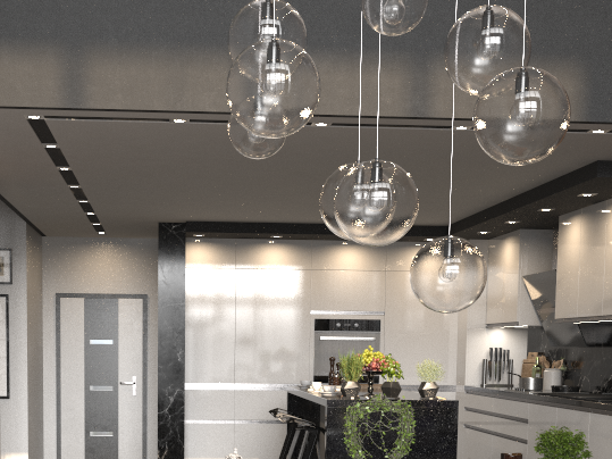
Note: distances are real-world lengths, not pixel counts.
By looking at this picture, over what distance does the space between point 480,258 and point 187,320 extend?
22.2 feet

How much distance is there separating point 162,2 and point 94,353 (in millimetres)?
6089

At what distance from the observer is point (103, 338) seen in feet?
34.6

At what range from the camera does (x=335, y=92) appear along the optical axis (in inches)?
205

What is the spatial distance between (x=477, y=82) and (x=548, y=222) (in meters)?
5.82

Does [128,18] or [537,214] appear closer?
[128,18]

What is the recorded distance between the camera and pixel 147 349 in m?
10.6

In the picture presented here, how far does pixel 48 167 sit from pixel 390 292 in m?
4.31

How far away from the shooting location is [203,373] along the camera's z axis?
31.6 feet

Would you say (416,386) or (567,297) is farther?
(416,386)

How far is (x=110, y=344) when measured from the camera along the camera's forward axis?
10.6 m

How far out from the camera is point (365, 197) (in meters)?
2.79

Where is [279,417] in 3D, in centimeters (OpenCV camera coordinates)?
(-19, 142, 755)

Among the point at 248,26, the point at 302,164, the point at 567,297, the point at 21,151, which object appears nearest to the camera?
the point at 248,26

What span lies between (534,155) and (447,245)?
0.57m

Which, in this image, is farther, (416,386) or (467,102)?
(416,386)

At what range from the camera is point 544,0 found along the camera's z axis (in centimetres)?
541

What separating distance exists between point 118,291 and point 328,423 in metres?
4.65

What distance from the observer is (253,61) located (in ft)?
8.30

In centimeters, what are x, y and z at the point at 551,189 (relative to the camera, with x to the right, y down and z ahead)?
(166, -25, 712)

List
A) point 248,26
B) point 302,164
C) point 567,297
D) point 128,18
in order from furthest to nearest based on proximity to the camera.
point 567,297 > point 302,164 > point 128,18 > point 248,26

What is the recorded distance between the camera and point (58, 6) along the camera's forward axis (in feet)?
16.6

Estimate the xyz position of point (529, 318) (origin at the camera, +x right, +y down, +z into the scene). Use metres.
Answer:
(1.96, 0.79, 8.93)
